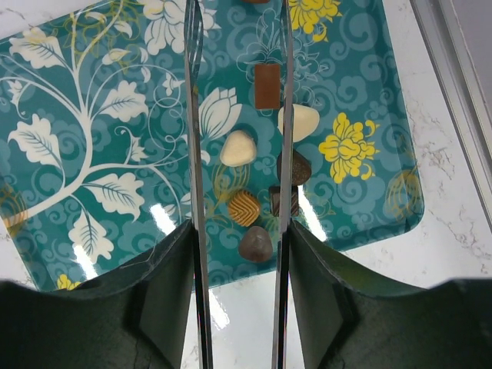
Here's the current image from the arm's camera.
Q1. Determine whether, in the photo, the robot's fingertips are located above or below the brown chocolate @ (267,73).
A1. below

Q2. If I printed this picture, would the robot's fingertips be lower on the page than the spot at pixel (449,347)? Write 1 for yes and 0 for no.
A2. 0

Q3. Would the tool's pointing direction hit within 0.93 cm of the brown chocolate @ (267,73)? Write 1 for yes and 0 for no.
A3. 0

